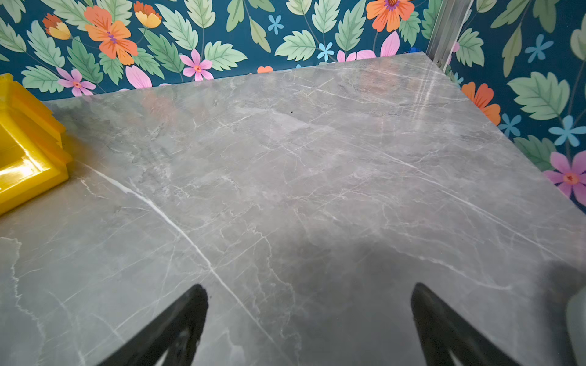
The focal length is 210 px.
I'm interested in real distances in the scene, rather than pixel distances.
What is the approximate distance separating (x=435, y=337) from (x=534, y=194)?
8.16 inches

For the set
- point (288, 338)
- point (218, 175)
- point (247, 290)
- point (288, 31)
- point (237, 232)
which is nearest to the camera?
point (288, 338)

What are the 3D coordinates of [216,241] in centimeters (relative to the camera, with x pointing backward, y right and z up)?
(-19.2, -8.2, -5.7)

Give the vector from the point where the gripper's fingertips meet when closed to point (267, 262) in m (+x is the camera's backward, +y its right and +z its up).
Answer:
(-0.082, -0.030, -0.019)

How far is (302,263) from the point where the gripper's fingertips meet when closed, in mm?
82

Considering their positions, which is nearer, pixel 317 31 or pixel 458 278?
pixel 458 278

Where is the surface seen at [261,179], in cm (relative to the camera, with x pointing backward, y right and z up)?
(-23.2, -4.8, -0.3)

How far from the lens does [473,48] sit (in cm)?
32.5

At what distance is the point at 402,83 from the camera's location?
328mm

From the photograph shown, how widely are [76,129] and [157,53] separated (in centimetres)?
17.7

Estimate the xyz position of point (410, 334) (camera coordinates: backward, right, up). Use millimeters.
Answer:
(-140, 72, -101)

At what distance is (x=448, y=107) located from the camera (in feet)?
0.932

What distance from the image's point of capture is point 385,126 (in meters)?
0.268

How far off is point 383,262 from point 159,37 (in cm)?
47.5

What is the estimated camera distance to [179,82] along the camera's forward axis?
418mm

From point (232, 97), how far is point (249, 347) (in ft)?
1.065

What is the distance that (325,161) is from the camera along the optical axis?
0.785ft

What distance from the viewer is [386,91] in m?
0.317

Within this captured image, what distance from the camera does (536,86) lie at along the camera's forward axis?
250mm

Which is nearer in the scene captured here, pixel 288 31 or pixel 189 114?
pixel 189 114

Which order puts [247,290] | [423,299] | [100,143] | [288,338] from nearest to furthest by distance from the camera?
[423,299] → [288,338] → [247,290] → [100,143]

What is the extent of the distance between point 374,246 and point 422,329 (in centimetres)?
9.4

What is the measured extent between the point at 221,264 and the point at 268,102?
0.235m

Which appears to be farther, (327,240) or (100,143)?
(100,143)

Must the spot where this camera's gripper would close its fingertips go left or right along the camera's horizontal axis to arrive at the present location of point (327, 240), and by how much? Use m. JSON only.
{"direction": "right", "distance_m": 0.023}

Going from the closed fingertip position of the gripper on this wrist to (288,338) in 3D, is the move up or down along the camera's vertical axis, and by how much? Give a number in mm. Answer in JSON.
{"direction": "down", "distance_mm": 56}

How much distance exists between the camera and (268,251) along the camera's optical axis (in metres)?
0.182
